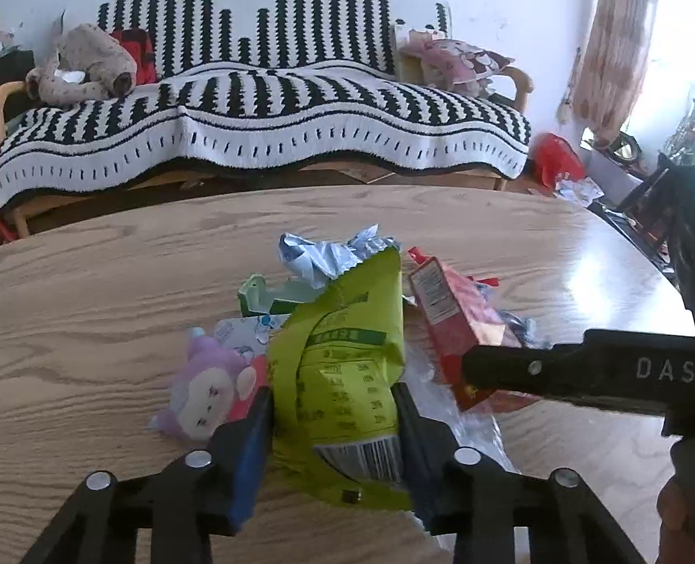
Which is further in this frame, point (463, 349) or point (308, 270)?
point (308, 270)

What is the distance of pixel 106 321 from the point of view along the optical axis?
20.7cm

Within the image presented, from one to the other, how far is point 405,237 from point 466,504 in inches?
11.29

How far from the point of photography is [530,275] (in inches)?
12.45

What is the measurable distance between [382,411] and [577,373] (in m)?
0.066

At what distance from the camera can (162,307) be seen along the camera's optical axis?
22.5 centimetres

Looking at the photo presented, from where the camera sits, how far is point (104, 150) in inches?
23.92

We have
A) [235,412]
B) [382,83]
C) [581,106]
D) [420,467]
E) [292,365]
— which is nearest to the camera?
[420,467]

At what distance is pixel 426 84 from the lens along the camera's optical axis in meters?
1.095

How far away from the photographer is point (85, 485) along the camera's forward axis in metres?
0.054

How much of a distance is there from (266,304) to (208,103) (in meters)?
0.689

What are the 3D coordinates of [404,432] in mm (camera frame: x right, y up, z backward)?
(17, -43, -92)

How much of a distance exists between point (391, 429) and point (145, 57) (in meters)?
1.273

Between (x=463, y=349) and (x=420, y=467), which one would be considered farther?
(x=463, y=349)

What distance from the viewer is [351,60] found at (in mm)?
1094

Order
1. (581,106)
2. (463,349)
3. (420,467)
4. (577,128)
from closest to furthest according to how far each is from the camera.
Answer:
(420,467) < (463,349) < (581,106) < (577,128)

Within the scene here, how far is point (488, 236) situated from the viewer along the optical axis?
0.359 metres

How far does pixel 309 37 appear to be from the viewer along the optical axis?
102.3 cm

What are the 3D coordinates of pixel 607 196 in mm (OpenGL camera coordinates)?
(1873, 653, -1890)

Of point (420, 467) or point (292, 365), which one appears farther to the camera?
point (292, 365)

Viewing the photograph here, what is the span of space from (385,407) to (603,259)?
45.6 centimetres

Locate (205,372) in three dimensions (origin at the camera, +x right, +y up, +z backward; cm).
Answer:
(-6.6, -4.1, -14.5)

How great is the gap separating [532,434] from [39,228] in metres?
1.095
